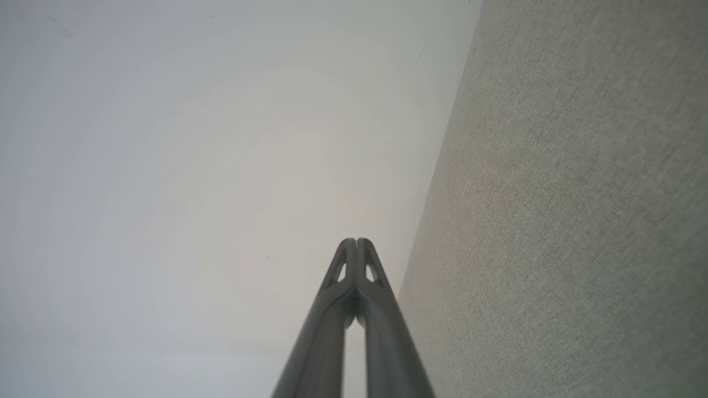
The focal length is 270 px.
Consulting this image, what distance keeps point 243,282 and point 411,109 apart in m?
0.585

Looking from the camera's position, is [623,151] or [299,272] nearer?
[623,151]

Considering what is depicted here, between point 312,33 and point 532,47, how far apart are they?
0.405 meters

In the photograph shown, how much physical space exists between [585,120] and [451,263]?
174 mm

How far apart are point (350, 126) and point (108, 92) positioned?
17.37 inches

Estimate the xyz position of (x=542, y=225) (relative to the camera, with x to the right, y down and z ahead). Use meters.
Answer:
(0.112, 0.003, 0.162)

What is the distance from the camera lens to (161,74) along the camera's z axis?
0.472 m

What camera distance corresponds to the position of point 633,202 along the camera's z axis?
0.112 m

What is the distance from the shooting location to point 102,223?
58.8 centimetres

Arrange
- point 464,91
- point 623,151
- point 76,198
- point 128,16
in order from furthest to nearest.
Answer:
1. point 76,198
2. point 128,16
3. point 464,91
4. point 623,151

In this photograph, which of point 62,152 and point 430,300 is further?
point 62,152

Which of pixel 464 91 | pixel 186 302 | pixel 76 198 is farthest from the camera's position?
pixel 186 302

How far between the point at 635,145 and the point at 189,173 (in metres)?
0.661

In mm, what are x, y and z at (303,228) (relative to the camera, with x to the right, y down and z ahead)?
(-126, 19, 673)

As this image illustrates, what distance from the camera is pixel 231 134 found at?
54.3 centimetres

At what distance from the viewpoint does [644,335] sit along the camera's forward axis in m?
0.108

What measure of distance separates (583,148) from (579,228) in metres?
0.041

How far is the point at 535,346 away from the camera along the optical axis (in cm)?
16.5

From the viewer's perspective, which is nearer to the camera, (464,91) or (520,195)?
(520,195)

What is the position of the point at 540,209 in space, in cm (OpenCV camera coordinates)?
(11.2, -0.7, 16.4)

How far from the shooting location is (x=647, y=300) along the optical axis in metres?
0.107

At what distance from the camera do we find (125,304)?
27.77 inches

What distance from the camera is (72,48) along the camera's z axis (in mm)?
425
